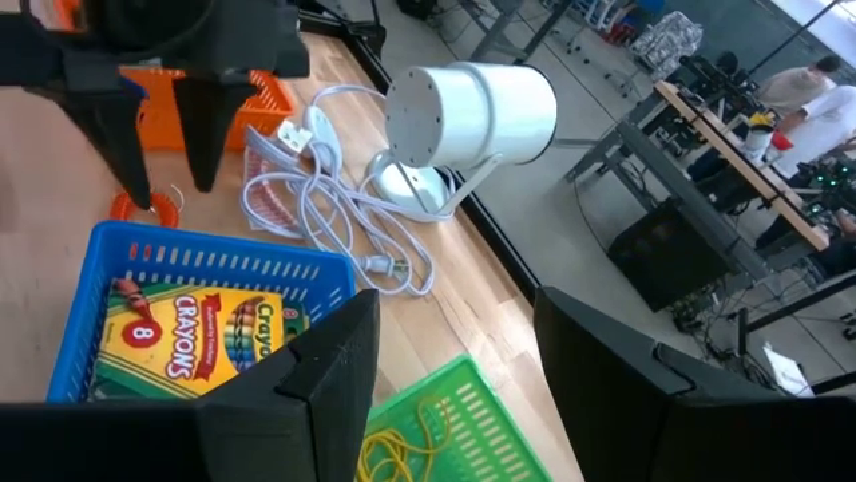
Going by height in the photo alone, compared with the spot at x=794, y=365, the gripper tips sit higher.
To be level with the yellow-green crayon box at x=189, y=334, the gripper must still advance 116 millimeters.
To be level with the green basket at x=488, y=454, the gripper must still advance 148 millimeters.
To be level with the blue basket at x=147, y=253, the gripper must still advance 139 millimeters.
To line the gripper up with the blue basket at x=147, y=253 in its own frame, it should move 175 millimeters to the left and 42 millimeters down.
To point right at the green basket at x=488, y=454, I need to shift 34 millimeters to the right and 204 millimeters down.
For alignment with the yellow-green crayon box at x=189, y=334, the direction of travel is left.
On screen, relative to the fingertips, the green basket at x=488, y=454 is lower.
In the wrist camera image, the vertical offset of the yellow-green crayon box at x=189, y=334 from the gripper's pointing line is 82 millimeters down.
